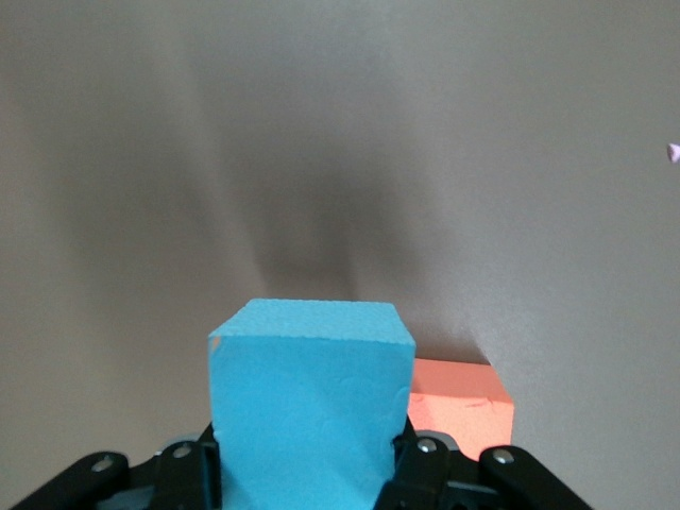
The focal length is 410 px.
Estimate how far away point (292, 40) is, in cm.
28.2
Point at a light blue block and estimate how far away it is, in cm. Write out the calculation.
Pixel: (310, 376)
Endpoints: (211, 404), (407, 404)
Size in pixels = 407 − 211 = 196 px
Actual size ≈ 5.4 cm
Depth = focal length × actual size / size in pixels = 410 × 5.4 / 196 = 11.3 cm
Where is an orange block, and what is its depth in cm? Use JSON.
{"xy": [461, 401], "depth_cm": 21.8}
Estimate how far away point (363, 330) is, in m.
0.121
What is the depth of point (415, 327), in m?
0.280
